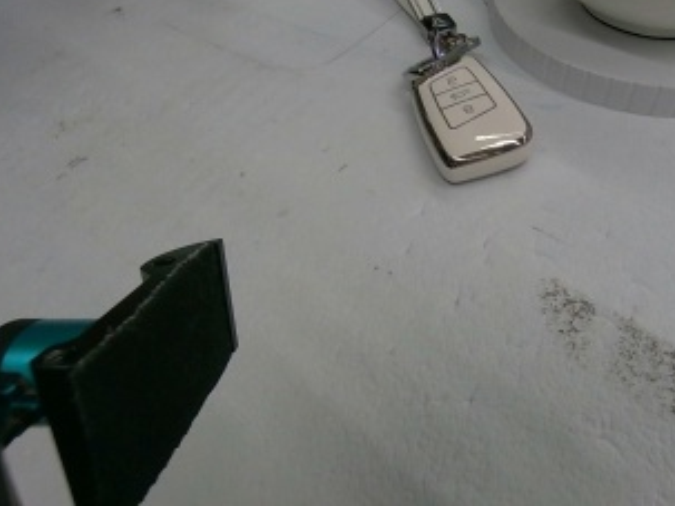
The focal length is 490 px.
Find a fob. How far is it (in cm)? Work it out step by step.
Pixel: (473, 123)
Endpoints: (427, 138), (512, 100)
Span in pixels = √((512 - 427)² + (138 - 100)²) = 93 px
Actual span ≈ 3.9 cm
Depth = focal length × actual span / span in pixels = 490 × 3.9 / 93 = 20.5 cm
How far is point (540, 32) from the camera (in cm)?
23.6
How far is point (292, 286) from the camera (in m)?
0.173
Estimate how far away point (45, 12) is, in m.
0.317
